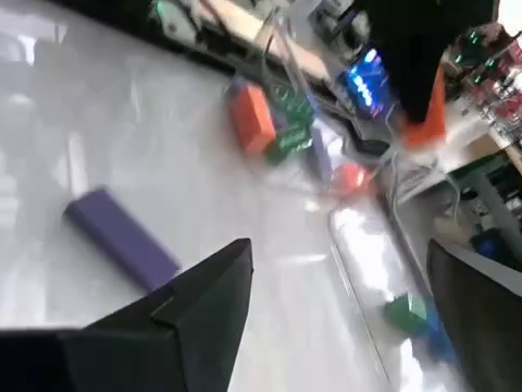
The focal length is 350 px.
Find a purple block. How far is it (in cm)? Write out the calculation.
Location: (120, 242)
Edges: (107, 254), (138, 223)
Size in pixels = sqrt((138 - 107)^2 + (254 - 223)^2) = 44 px
Real size: about 2.7 cm
Depth = focal length * real size / size in pixels = 350 * 2.7 / 44 = 21.5 cm
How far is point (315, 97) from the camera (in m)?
0.563
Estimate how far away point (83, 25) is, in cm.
31.3
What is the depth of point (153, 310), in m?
0.063
